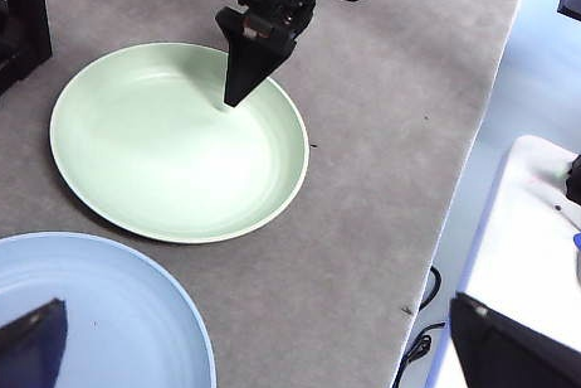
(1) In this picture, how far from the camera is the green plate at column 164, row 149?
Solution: Roughly 46 cm from the viewpoint.
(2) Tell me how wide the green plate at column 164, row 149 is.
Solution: About 20 cm across.
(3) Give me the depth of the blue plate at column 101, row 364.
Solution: 10 cm or so.
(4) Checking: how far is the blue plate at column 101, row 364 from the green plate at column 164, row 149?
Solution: I get 38 cm.
